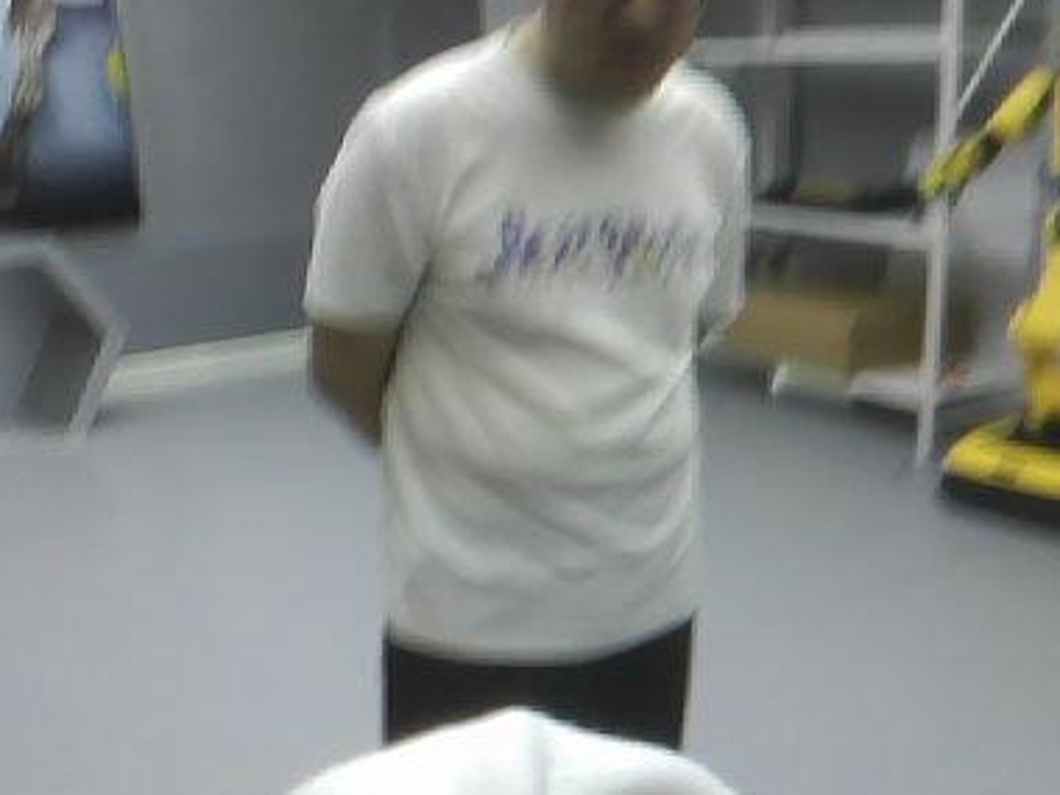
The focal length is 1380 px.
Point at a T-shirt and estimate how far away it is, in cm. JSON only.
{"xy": [548, 241], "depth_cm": 134.7}
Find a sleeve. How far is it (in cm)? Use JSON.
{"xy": [372, 241], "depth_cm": 136.1}
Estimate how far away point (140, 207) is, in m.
5.470
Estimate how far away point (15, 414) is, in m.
5.308
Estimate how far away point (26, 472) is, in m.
4.768
